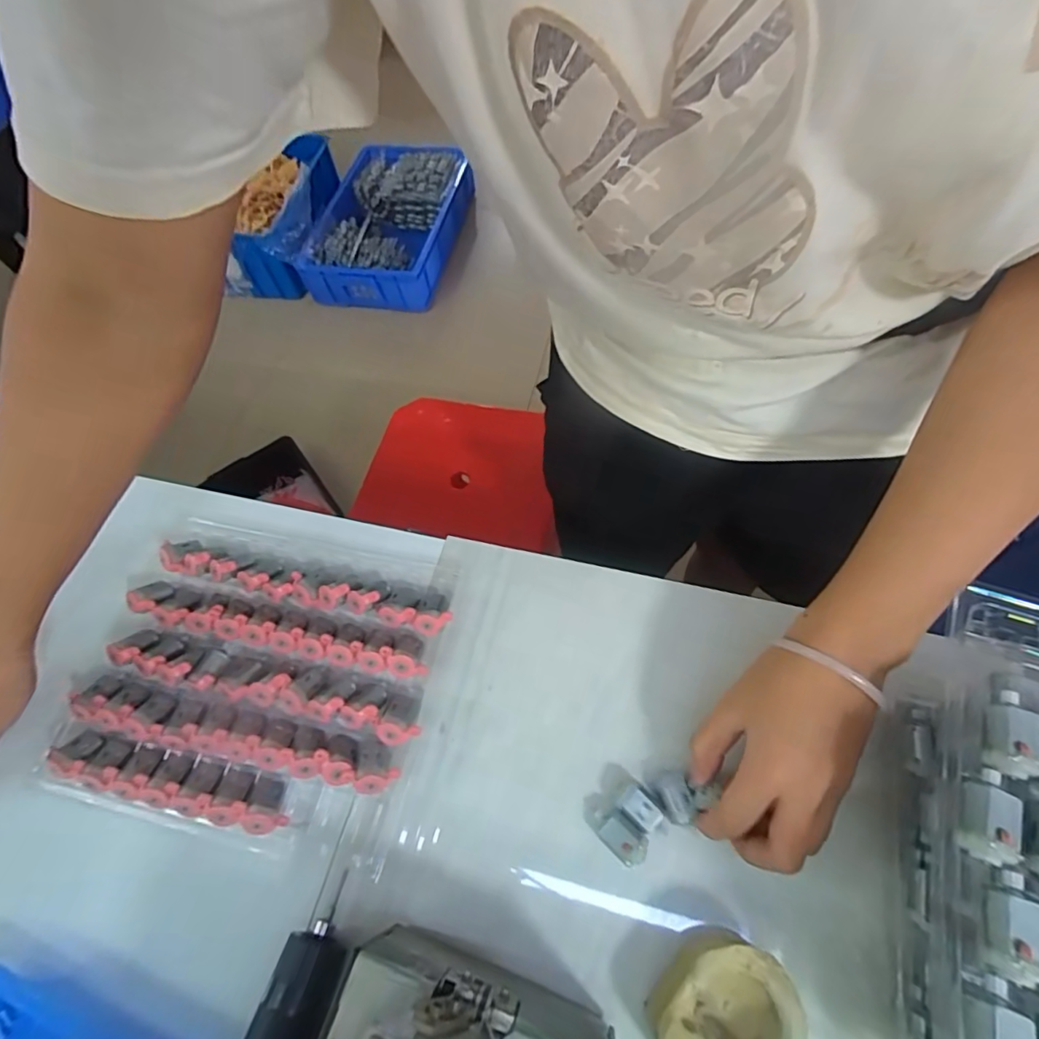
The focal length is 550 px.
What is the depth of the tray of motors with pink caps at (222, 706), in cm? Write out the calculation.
Edge pixels: (71, 690), (398, 773)
Actual size ≈ 23.6 cm
Size in the image = sqrt((398 - 71)^2 + (773 - 690)^2) = 337 px
Distance = focal length * actual size / size in the image = 550 * 23.6 / 337 = 38.5 cm
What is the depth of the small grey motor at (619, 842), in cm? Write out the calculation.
Edge pixels: (603, 816), (645, 858)
Actual size ≈ 3.5 cm
Size in the image = sqrt((645 - 603)^2 + (858 - 816)^2) = 59 px
Distance = focal length * actual size / size in the image = 550 * 3.5 / 59 = 32.6 cm
